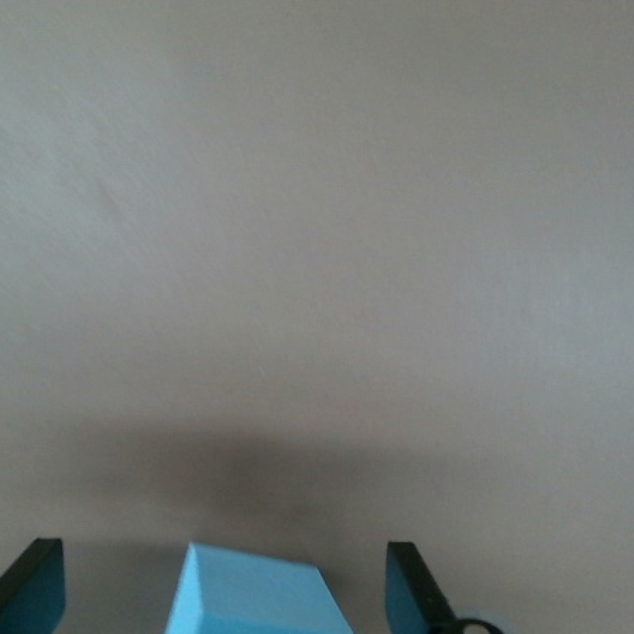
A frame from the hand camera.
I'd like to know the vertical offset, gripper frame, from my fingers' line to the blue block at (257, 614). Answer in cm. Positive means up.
-3.0
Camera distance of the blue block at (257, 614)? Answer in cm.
18.3
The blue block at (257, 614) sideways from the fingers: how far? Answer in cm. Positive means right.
+0.9
